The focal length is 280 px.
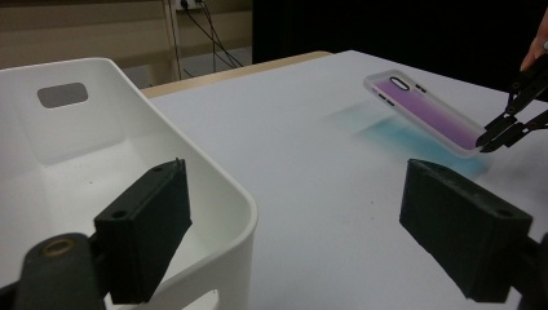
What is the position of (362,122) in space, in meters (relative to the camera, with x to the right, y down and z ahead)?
(0.127, -0.046, 0.398)

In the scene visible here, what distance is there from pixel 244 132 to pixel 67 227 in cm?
20.7

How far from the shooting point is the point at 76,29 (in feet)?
3.970

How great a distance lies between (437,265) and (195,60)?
5.624ft

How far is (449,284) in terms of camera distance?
0.201 metres

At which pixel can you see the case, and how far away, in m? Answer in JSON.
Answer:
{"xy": [427, 113], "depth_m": 0.324}

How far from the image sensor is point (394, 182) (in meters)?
0.291

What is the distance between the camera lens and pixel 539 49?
0.242 m

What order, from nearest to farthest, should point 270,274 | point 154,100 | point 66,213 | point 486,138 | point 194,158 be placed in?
point 194,158 → point 270,274 → point 66,213 → point 486,138 → point 154,100

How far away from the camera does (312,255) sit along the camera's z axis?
21.6cm

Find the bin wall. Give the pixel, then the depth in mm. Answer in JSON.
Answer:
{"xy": [213, 194], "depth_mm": 160}

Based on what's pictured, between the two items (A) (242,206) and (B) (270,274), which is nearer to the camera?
(A) (242,206)

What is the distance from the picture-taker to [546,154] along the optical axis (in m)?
0.352

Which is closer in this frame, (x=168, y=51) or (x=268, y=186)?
(x=268, y=186)

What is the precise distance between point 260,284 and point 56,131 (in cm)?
25.2

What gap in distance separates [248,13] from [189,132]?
1.637m

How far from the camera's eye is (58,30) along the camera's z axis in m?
1.170

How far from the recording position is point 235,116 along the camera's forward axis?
0.391 metres

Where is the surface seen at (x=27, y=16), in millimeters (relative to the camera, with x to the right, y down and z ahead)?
(-960, -540, 1091)
